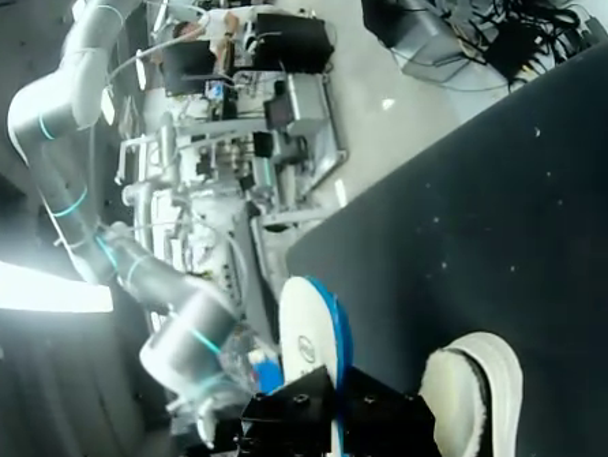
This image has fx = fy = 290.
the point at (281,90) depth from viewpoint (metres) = 1.97
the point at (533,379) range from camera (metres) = 0.14
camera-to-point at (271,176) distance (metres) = 3.32
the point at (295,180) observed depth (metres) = 2.69
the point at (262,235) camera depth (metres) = 1.37
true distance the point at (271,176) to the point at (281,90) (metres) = 1.43
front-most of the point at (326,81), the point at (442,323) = point at (442,323)
